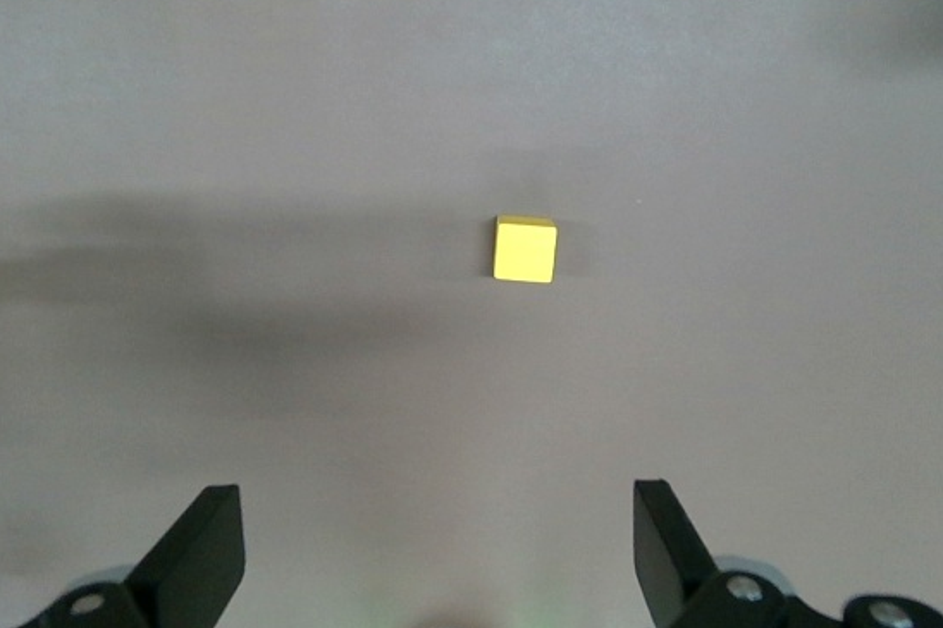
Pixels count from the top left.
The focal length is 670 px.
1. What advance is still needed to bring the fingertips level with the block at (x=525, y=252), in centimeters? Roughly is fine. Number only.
40
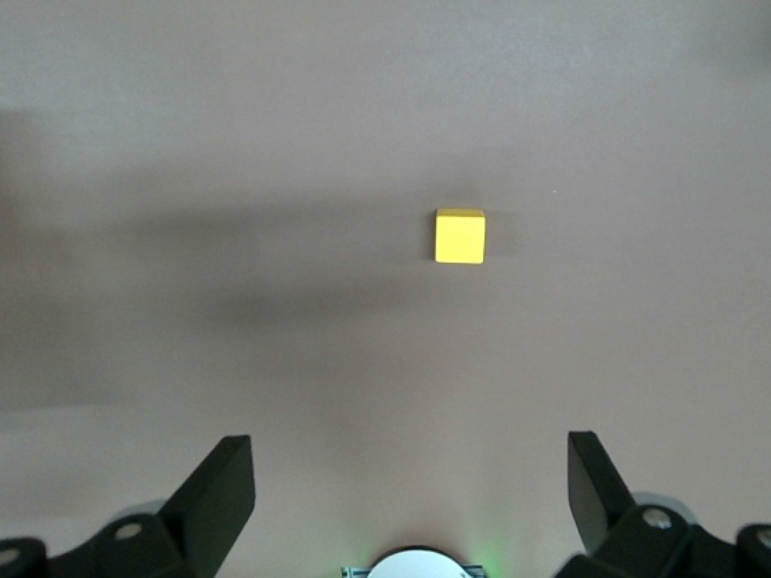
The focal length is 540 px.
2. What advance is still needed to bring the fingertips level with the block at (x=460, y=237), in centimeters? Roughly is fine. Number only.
39
